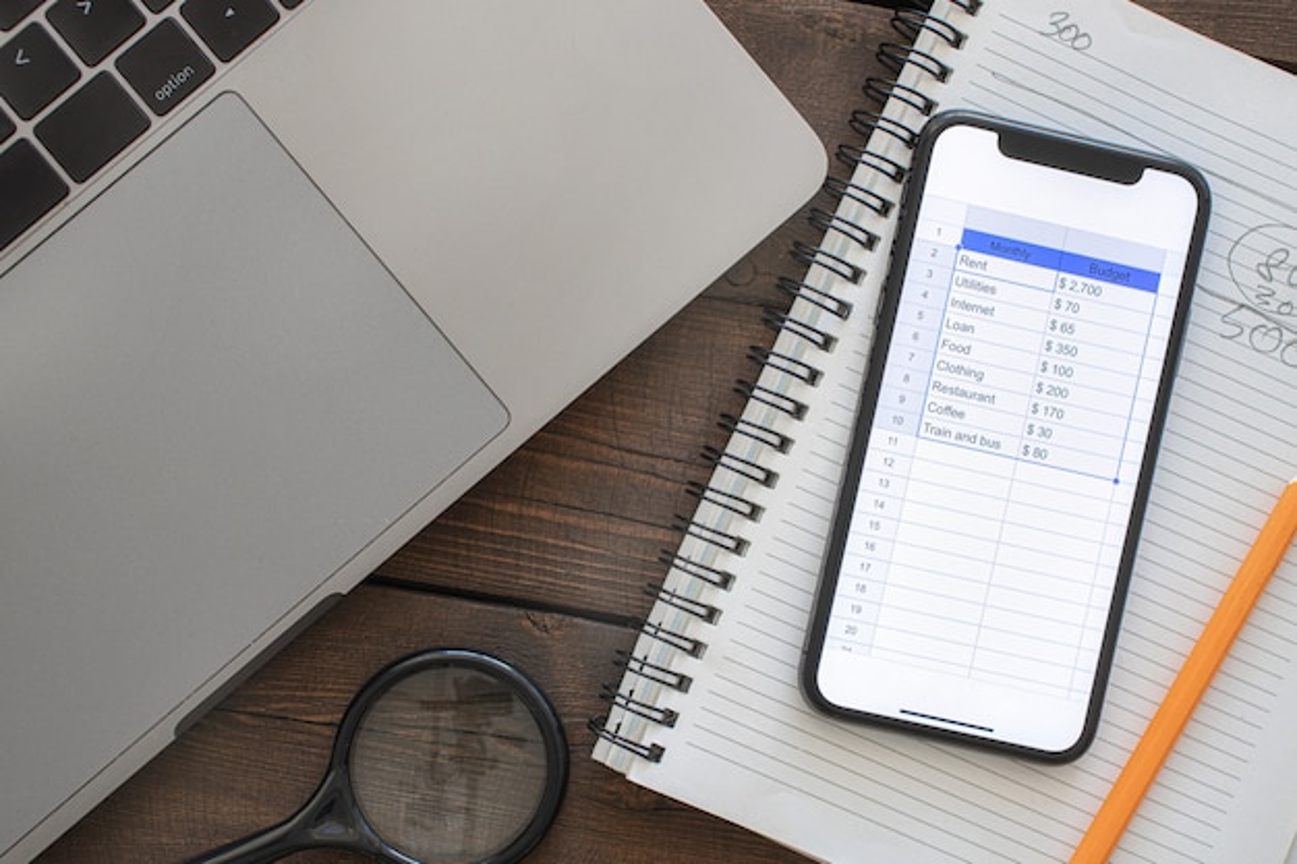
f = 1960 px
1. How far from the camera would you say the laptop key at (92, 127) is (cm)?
Roughly 40.7cm
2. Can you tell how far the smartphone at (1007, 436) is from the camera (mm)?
Roughly 462mm
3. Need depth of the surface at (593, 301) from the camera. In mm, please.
Roughly 442mm
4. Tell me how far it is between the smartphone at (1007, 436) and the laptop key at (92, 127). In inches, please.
Roughly 8.6in
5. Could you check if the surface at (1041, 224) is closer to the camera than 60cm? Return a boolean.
True
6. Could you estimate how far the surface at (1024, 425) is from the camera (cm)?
Roughly 46.2cm
